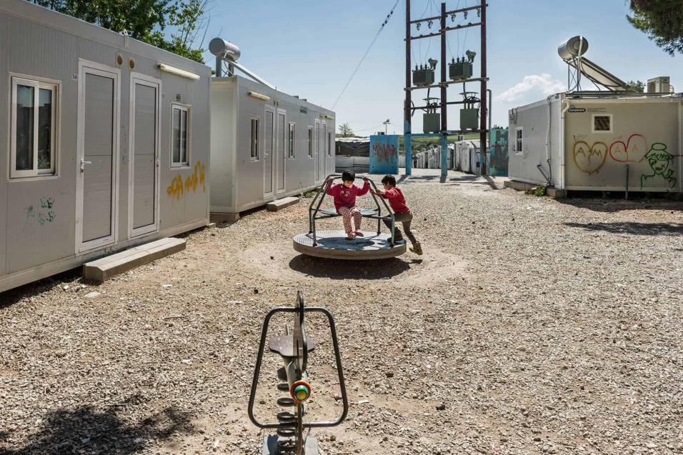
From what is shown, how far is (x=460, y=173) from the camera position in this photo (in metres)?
34.9

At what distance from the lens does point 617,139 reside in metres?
16.3

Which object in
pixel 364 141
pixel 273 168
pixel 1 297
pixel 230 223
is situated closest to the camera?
pixel 1 297

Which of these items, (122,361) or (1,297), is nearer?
(122,361)

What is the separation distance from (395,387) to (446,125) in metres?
27.4

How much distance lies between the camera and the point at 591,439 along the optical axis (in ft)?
10.9

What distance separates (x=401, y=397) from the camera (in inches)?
153

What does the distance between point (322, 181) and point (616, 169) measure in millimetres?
8977

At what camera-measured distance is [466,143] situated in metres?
35.5

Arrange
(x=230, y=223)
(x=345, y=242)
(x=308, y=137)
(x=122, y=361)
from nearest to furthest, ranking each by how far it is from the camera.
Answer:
(x=122, y=361) < (x=345, y=242) < (x=230, y=223) < (x=308, y=137)

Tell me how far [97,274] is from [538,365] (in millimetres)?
4774

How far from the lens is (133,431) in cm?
332

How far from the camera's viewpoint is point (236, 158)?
38.7 feet

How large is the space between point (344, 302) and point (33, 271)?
3189mm

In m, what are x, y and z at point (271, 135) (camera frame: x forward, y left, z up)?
(13.84, 1.66, 2.17)

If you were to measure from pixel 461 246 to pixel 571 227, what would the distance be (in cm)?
310

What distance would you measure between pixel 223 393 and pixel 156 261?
14.4 ft

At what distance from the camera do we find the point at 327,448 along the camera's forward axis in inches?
127

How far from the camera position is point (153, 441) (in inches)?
127

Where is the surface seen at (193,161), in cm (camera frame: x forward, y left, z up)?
(993, 250, 112)

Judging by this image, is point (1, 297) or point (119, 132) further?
point (119, 132)

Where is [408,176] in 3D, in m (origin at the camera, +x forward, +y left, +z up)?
(30.61, -3.48, 2.68)

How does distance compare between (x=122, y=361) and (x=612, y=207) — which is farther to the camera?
(x=612, y=207)
